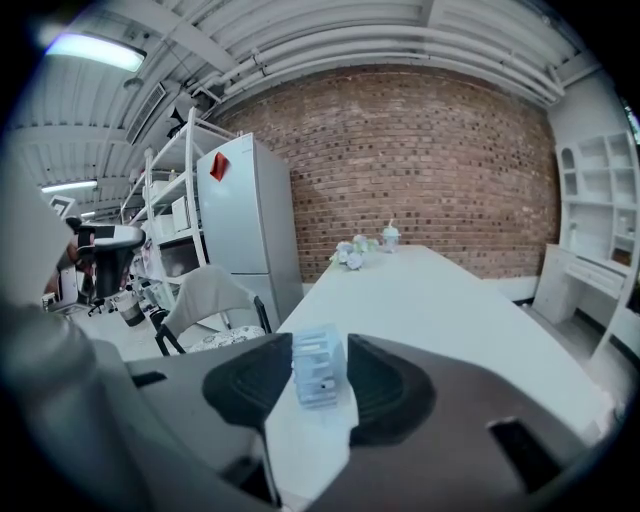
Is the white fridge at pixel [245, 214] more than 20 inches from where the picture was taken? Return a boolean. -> true
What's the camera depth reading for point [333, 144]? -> Roughly 44.2 inches from the viewpoint.
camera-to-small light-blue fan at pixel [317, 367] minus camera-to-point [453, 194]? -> Approximately -35.2 inches.
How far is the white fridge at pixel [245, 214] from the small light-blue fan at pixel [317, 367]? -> I get 35.8 inches.
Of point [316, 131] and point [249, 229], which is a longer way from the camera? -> That's point [316, 131].
